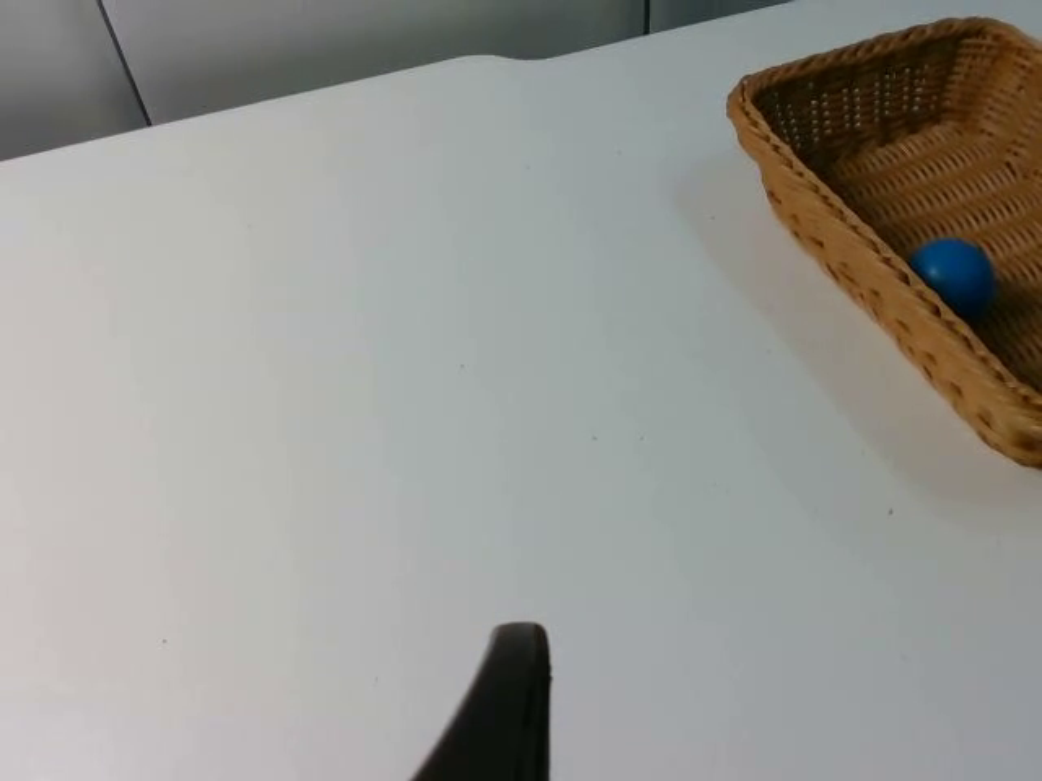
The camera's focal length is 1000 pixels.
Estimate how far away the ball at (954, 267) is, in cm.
52.3
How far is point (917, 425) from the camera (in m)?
0.484
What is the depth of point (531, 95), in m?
0.700
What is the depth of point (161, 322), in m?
0.572
